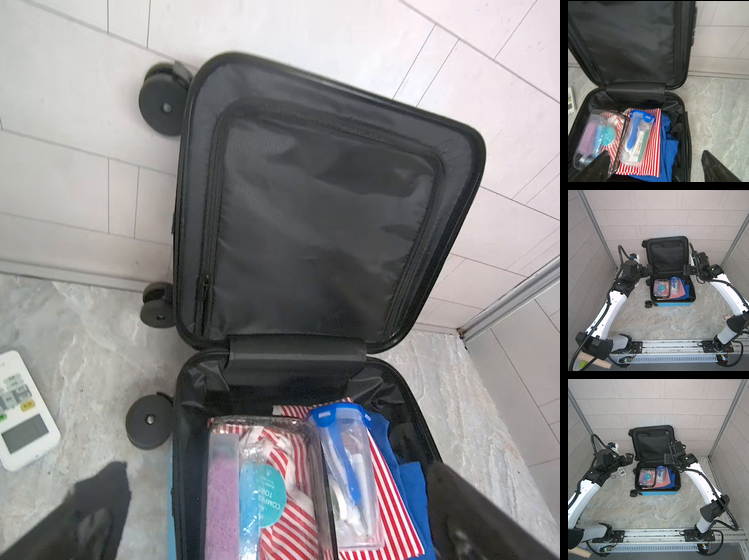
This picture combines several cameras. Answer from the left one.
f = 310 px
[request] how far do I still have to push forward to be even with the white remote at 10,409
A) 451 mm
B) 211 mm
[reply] B)
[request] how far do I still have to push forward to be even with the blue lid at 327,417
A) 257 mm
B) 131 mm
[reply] A)
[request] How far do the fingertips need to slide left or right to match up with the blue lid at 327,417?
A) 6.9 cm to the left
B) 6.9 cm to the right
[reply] B)
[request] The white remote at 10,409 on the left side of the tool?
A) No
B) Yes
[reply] B)
